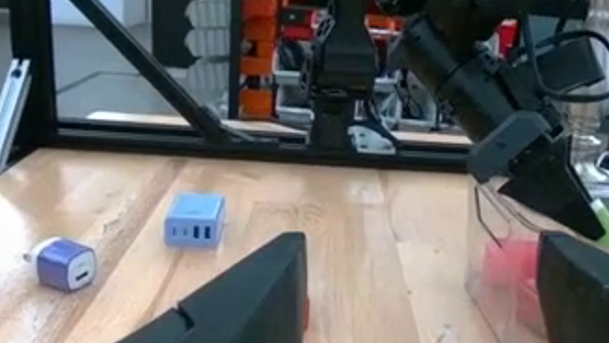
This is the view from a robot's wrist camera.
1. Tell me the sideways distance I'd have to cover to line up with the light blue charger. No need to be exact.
6 in to the left
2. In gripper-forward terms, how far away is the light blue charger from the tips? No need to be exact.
15 in
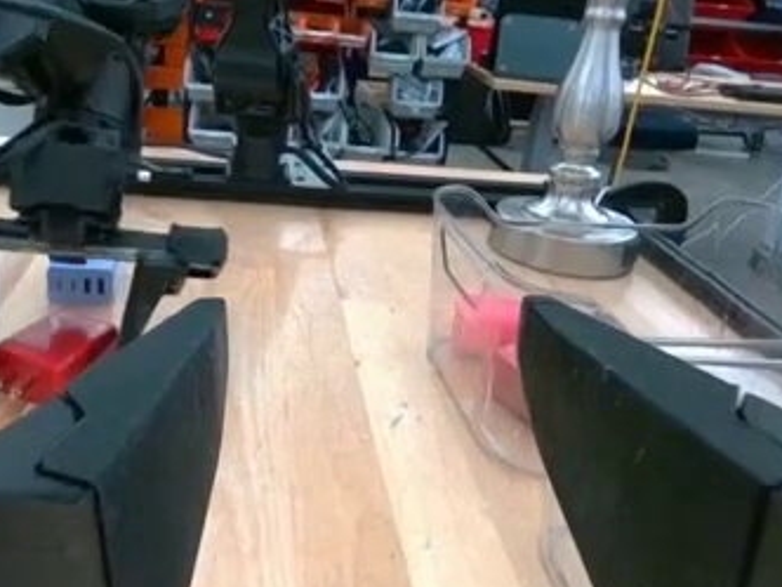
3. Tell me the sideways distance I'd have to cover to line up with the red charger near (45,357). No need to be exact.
6 in to the left
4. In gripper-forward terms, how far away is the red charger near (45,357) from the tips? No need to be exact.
10 in
